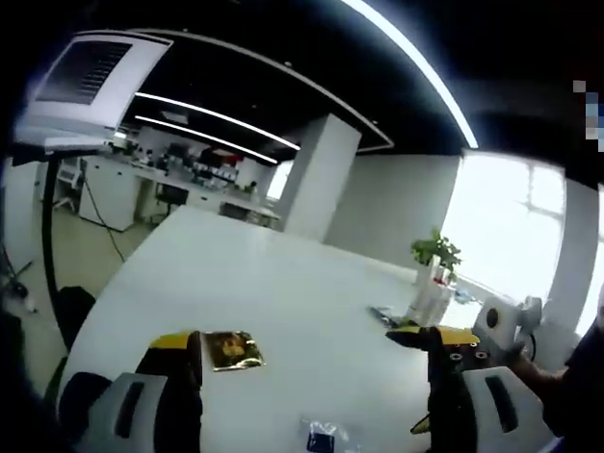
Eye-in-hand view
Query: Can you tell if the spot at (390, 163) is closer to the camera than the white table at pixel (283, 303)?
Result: No.
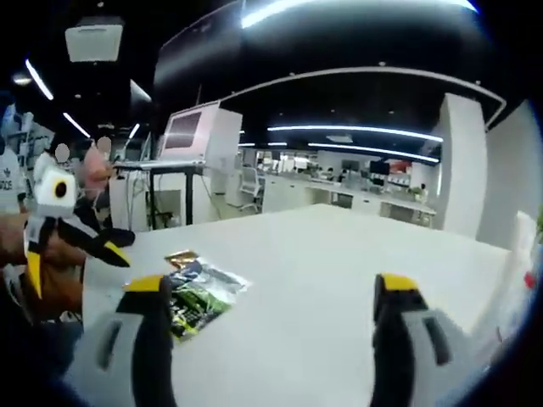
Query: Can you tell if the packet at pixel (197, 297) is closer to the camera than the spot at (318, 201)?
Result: Yes.
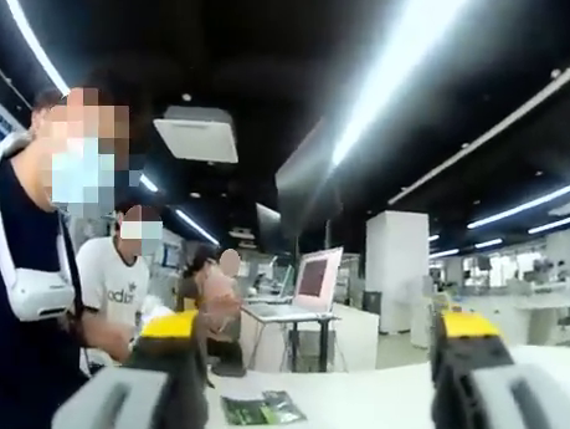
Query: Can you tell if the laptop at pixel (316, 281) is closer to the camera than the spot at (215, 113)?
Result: Yes.
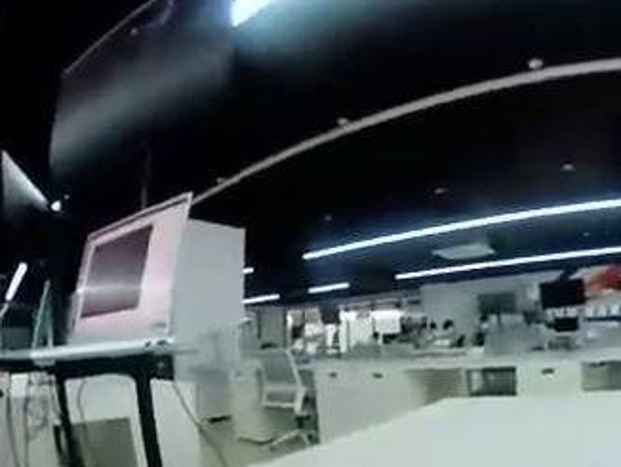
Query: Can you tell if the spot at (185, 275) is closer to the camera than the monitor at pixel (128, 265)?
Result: No.
